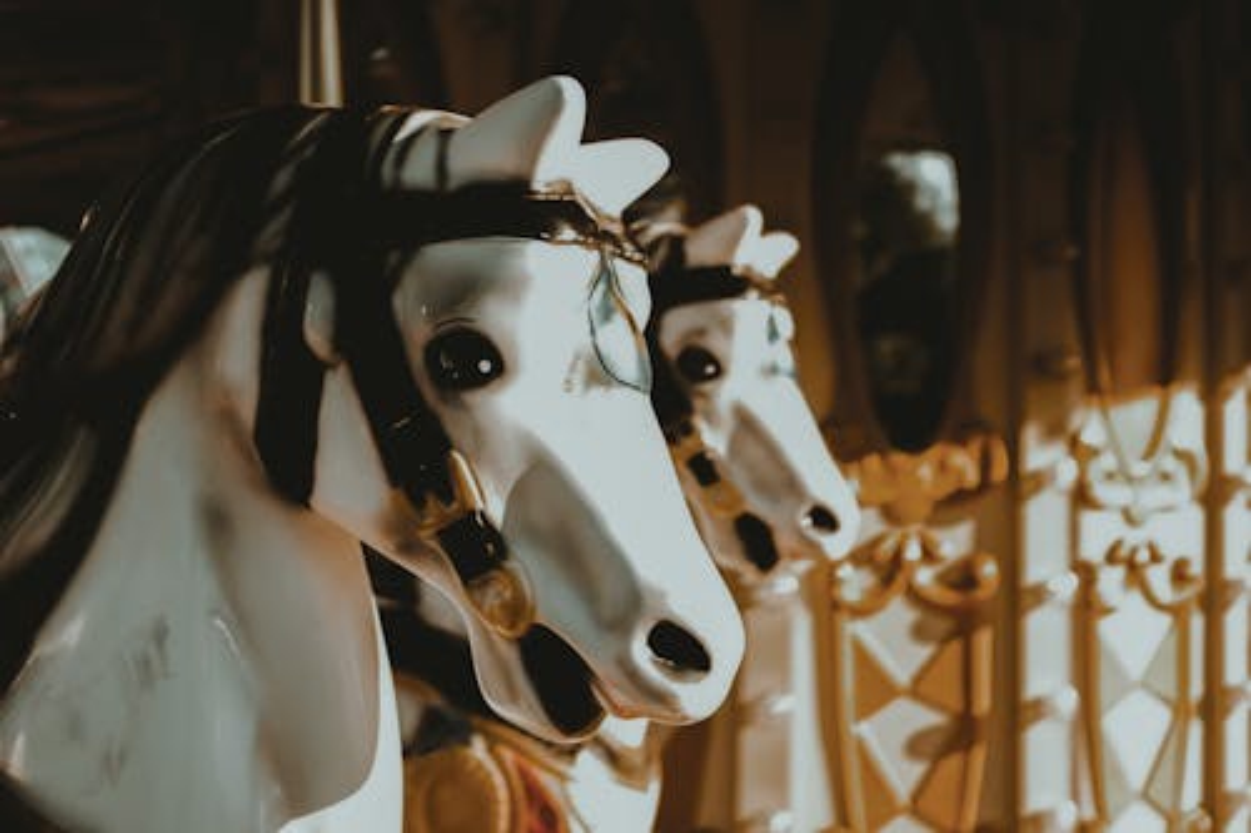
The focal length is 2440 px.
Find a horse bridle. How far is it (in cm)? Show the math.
Location: (381, 353)
Edges: (386, 118), (486, 624)
Apparent size = sqrt((486 - 386)^2 + (624 - 118)^2) = 516 px
Physical size: about 31.6 cm
Depth = focal length * physical size / apparent size = 2440 * 31.6 / 516 = 149.4 cm
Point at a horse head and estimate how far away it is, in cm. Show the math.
Location: (524, 419)
Edges: (444, 113), (594, 724)
Apparent size = sqrt((594 - 444)^2 + (724 - 113)^2) = 629 px
Physical size: about 38.5 cm
Depth = focal length * physical size / apparent size = 2440 * 38.5 / 629 = 149.3 cm
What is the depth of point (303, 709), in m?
1.529
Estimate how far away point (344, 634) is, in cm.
154.6
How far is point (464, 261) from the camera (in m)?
1.488
